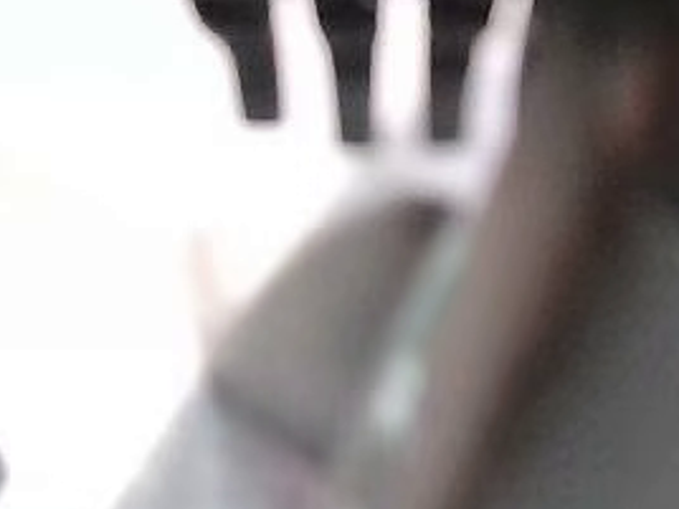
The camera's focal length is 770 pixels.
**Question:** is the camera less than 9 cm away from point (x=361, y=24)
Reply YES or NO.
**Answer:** NO.

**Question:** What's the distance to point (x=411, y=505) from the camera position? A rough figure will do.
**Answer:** 9 cm.

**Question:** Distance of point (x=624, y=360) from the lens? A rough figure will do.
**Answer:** 6 cm.

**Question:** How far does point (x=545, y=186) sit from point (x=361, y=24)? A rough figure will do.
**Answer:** 8 cm.

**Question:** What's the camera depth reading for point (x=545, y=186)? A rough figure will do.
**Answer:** 6 cm.

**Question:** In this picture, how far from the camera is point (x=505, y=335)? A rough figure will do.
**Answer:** 7 cm.

